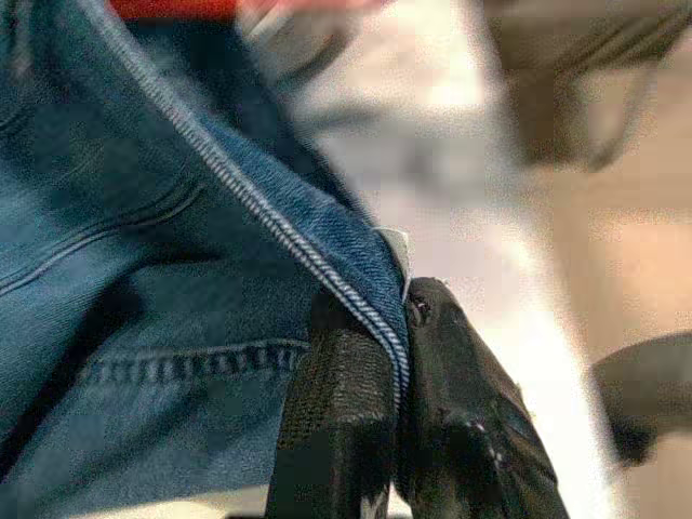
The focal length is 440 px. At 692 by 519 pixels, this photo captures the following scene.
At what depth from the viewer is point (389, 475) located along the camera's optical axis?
2.47 inches

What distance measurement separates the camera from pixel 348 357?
0.064 meters

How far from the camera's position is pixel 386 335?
0.223ft

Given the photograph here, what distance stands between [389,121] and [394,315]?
0.605ft

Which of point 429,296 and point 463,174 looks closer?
point 429,296

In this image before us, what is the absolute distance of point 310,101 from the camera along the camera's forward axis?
25.2cm

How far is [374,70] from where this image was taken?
0.839 ft

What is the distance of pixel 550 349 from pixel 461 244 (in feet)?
0.182

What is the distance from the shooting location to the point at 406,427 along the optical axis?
67 millimetres

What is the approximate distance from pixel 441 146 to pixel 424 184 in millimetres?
25

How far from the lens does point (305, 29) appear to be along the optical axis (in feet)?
0.835

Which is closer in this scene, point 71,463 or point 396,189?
point 71,463

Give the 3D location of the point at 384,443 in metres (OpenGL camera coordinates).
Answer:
(0.005, -0.024, -0.061)

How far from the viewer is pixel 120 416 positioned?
0.145 m

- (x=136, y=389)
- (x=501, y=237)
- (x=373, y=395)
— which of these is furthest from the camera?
(x=501, y=237)

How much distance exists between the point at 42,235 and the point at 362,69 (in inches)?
7.37

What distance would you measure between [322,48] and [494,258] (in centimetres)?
17.8

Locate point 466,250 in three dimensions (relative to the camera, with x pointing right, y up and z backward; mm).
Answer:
(50, 7, -190)

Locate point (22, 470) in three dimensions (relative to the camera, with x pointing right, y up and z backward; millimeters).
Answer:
(-115, -70, -153)

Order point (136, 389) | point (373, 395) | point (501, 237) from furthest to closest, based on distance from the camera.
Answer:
point (501, 237) → point (136, 389) → point (373, 395)

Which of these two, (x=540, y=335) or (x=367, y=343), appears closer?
(x=367, y=343)

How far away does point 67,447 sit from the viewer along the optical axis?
149 mm

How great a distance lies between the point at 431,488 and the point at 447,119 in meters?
0.202
